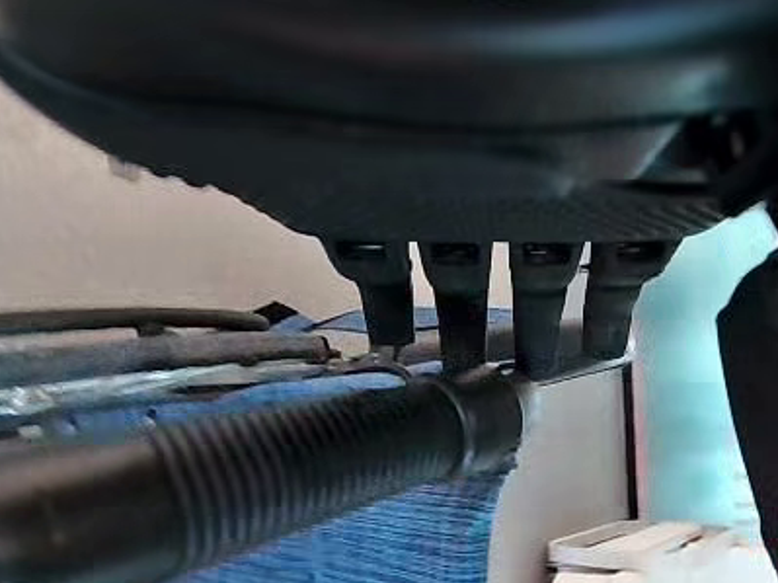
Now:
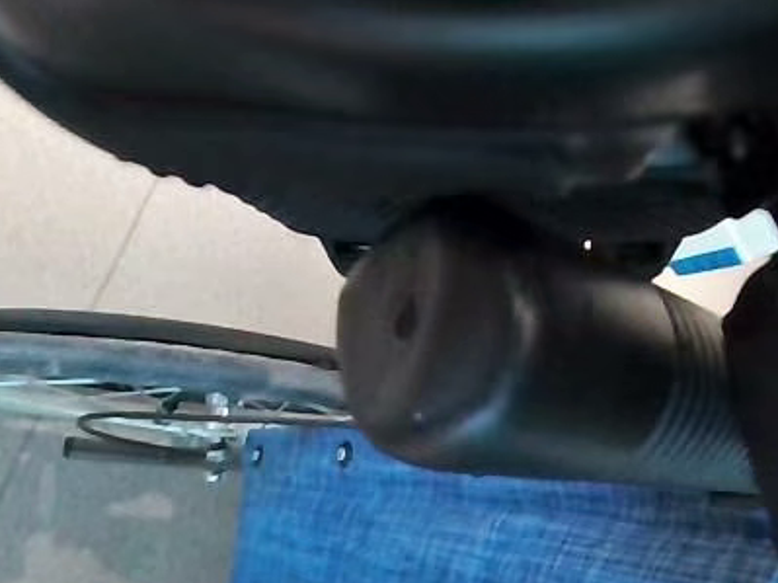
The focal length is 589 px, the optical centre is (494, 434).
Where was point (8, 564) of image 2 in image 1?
out of view
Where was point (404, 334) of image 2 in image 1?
moved
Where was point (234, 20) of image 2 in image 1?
on the gripper
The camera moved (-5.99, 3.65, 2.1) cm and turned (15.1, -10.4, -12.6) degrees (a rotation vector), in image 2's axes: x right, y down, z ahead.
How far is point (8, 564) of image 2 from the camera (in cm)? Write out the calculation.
Match in image 1: out of view, so can't triangulate
Depth by eye ≈ 55.6 cm
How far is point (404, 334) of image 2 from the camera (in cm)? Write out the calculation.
Match in image 1: it moved, so can't triangulate
Depth by eye ≈ 7.5 cm
